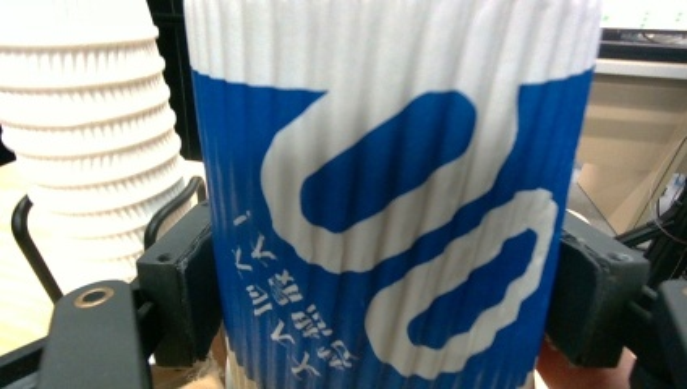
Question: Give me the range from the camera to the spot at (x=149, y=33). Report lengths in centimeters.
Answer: 16.9cm

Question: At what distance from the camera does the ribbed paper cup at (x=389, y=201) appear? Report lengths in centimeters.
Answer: 4.7cm

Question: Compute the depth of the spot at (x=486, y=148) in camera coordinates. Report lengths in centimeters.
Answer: 4.5cm

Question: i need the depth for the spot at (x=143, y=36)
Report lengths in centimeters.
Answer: 16.4cm

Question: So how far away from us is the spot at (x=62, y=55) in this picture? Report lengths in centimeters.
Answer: 14.3cm

